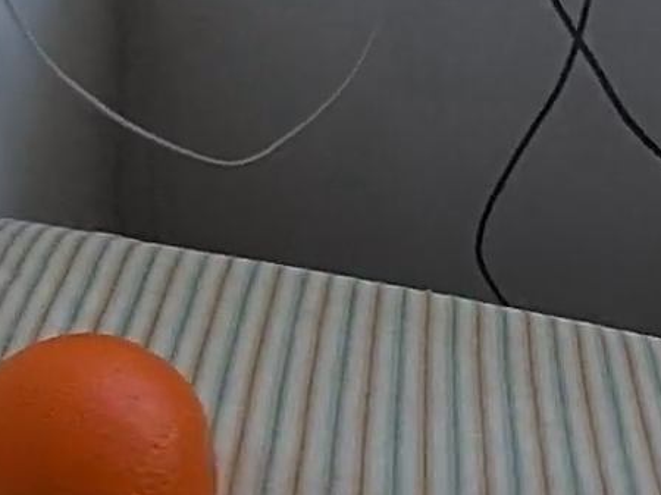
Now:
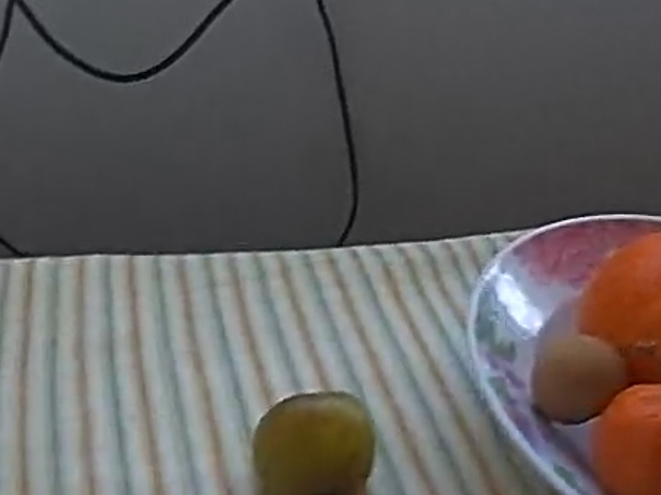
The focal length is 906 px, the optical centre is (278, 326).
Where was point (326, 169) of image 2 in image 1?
out of view
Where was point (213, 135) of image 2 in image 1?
out of view
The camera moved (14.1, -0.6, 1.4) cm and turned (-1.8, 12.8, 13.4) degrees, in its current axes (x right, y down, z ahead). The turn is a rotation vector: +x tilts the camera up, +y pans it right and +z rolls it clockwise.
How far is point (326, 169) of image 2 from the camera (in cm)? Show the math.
Same point in image 1: out of view, so can't triangulate
Estimated depth ~ 55.1 cm
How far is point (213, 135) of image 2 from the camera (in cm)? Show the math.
Same point in image 1: out of view, so can't triangulate
Estimated depth ~ 52.3 cm
